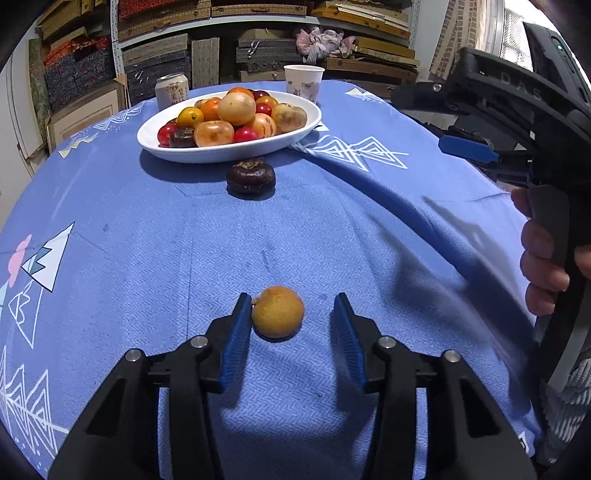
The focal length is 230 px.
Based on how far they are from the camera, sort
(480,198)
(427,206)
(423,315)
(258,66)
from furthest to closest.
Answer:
(258,66), (480,198), (427,206), (423,315)

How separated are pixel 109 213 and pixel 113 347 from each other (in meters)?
0.14

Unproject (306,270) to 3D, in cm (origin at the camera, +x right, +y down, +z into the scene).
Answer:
(0.9, 1.9, 15.3)

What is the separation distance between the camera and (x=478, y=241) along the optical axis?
176mm

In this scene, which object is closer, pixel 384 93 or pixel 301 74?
pixel 301 74

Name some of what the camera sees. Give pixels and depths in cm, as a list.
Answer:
- small round yellow-orange fruit (278, 311): 11.1 cm

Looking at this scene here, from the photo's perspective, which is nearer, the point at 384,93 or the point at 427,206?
the point at 427,206

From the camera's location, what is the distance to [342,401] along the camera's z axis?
0.324 ft

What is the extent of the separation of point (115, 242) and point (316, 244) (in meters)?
0.17

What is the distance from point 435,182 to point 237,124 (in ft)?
0.82

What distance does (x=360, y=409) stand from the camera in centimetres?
9.5

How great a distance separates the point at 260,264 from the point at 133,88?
1.44 metres

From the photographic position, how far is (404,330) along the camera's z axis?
4.95 inches

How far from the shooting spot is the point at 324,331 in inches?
4.97

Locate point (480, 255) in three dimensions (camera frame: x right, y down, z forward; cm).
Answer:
(16.8, 1.1, 15.1)

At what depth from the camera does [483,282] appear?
143 millimetres

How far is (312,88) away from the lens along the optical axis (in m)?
0.33

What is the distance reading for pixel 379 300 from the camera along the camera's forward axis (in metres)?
0.14
